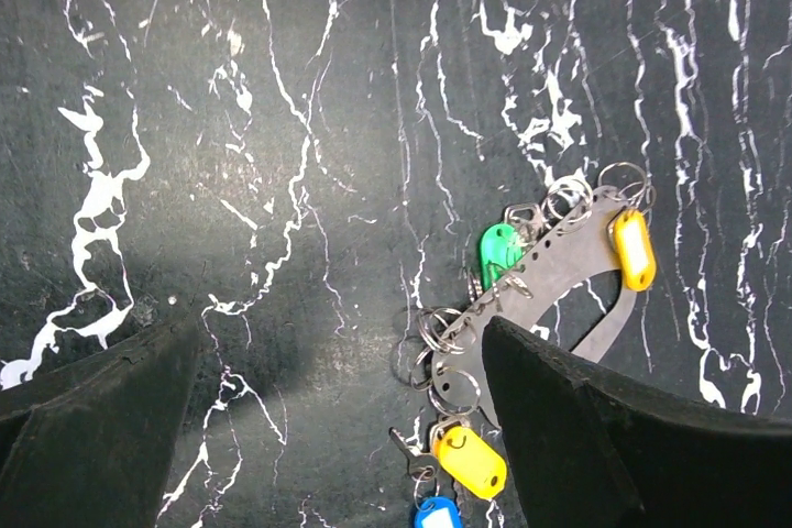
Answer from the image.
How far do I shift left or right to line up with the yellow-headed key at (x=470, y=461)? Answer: 6.1 centimetres right
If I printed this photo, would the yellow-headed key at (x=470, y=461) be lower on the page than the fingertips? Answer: yes
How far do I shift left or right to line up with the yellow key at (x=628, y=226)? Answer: 15.3 centimetres right
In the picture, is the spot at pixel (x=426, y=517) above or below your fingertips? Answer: below
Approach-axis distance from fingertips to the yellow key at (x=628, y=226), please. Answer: 9.7 centimetres
